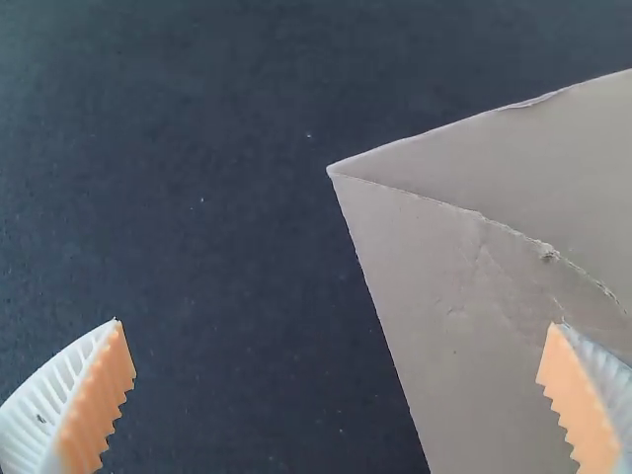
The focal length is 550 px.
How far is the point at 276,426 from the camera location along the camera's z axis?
0.879 feet

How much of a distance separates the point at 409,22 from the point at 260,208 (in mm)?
223

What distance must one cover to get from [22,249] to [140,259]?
0.288 feet

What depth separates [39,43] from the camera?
0.379 metres

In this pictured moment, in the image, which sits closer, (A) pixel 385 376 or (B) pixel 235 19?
(A) pixel 385 376

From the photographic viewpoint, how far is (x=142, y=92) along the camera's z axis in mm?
360

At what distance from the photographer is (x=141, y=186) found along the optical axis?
1.063ft

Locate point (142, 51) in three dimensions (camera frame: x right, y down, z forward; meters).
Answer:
(-0.157, -0.154, 0.380)

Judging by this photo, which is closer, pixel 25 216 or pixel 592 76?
pixel 25 216

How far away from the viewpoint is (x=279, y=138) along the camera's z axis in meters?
0.352

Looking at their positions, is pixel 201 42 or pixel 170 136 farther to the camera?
pixel 201 42

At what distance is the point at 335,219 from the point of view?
0.328 m

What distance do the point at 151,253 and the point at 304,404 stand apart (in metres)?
0.124

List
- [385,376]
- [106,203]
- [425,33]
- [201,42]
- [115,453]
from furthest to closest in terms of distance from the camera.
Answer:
[425,33] > [201,42] > [106,203] > [385,376] > [115,453]

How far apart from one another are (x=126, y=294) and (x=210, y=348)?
6.0 centimetres

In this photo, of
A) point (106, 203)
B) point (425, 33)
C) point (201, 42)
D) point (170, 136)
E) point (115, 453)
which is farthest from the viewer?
point (425, 33)

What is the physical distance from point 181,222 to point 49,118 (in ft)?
0.490

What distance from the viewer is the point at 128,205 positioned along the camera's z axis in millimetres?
317

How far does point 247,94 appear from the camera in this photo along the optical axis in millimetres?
367

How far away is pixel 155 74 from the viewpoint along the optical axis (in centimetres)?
36.9

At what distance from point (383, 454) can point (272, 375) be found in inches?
2.86

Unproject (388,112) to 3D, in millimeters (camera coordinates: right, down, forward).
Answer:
(34, -95, 373)

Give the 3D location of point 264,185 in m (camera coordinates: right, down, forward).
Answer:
(-0.047, -0.038, 0.334)
